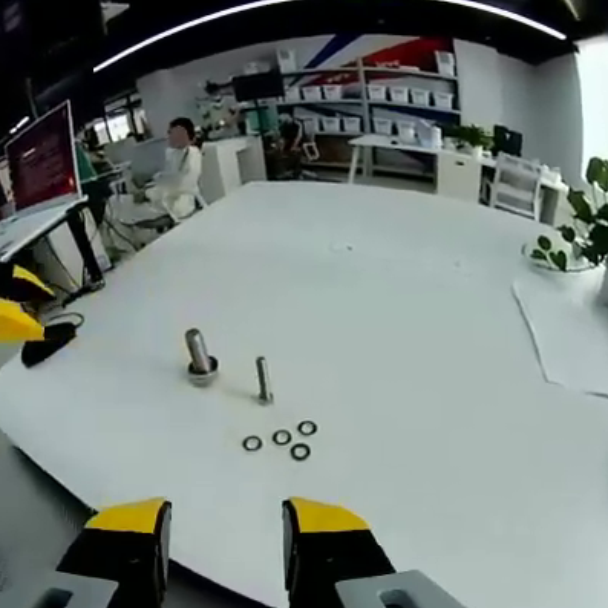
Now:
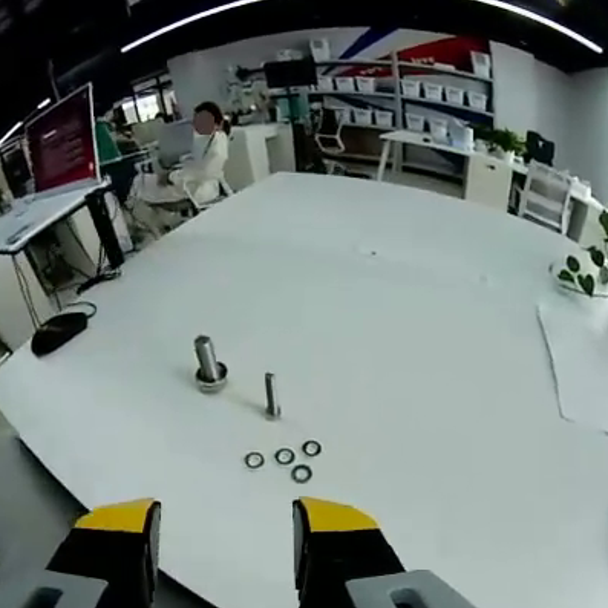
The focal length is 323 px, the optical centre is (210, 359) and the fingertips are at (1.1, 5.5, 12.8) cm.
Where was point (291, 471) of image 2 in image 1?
[289, 450]
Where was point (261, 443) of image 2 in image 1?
[257, 427]
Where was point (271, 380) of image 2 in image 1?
[263, 364]
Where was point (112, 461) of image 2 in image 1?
[111, 458]
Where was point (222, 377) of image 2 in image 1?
[214, 369]
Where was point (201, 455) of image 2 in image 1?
[198, 444]
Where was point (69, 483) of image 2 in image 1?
[70, 483]
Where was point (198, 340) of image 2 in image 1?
[188, 334]
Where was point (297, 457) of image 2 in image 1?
[294, 437]
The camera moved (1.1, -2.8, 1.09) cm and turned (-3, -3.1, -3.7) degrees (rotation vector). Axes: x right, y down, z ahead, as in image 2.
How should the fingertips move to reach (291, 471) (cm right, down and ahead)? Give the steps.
Same point in image 1: (289, 450)
Lens distortion: too large to triangulate
Estimated depth ~ 28.1 cm
Right of the camera ~ 7.5 cm
Down from the camera ~ 10.4 cm
From the fingertips = (right, down, depth) - fingertips = (7.5, 10.4, 28.1) - (1.1, 5.5, 12.8) = (6.4, 4.9, 15.3) cm
Is that point where the fingertips would close? no
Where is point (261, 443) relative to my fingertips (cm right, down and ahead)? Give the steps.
Same point in image 1: (257, 427)
Lens distortion: small
Corrected for the turn = (257, 427) rotated by (3, 3.1, 3.7) degrees = (270, 413)
Parallax in y = 413 - 443 = -30 px
Pixels from centre = 413 - 359 = 54 px
Depth = (focal length * move down - pixels from centre * move ahead) / parallax = (323 * (-2.8) - 54 * 1.09) / (-30) = (-904.4 - 58.86) / (-30) = -963.26 / (-30) = 32.1 cm
Right of the camera ~ 5.2 cm
Down from the camera ~ 8.6 cm
From the fingertips = (right, down, depth) - fingertips = (5.2, 8.6, 32.1) - (1.1, 5.5, 12.8) = (4.1, 3.1, 19.3) cm
Is that point where the fingertips would close? no
